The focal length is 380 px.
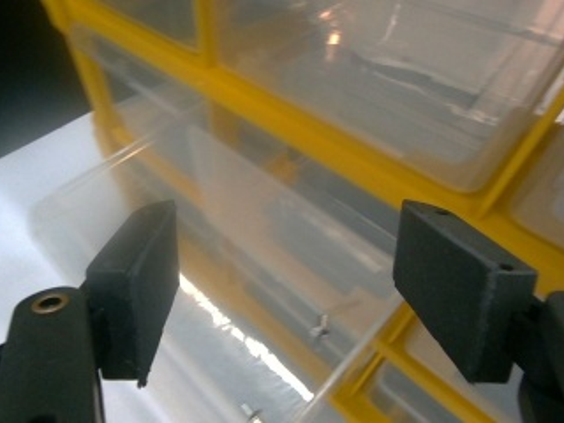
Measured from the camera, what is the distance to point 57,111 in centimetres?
46.8

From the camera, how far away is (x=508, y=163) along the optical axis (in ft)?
0.36

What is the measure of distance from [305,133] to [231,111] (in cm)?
5.3

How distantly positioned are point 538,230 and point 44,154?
1.571 ft

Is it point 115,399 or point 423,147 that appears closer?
point 423,147

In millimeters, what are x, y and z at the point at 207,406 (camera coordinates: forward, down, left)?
(275, 142, 55)

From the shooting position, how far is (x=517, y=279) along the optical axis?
70mm

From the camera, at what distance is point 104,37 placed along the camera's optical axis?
0.20m

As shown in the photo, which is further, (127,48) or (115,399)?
(115,399)

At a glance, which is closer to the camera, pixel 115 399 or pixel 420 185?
pixel 420 185

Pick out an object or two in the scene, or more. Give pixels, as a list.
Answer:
- drawer (231, 265)

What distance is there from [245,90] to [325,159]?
0.05 metres

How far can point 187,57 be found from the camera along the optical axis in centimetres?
17.3

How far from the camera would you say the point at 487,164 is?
0.374ft

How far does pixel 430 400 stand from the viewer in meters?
0.20

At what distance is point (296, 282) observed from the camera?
0.21m

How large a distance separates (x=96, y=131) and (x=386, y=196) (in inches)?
9.69

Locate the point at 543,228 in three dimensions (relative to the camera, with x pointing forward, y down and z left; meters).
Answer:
(0.111, 0.005, -0.072)
